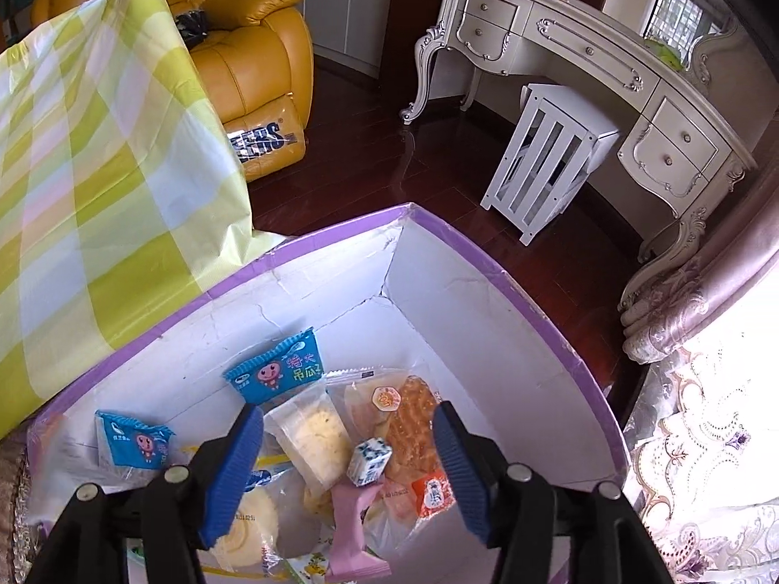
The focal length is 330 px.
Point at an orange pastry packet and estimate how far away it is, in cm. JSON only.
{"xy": [404, 419], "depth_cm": 21.5}
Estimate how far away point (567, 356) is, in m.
0.173
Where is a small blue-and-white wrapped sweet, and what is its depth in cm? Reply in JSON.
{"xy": [369, 462], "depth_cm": 19.2}
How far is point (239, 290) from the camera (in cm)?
18.6
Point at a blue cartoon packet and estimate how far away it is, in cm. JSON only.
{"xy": [278, 375], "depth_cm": 22.9}
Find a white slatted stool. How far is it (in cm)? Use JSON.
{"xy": [549, 162], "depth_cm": 72.8}
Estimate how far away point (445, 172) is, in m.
1.127
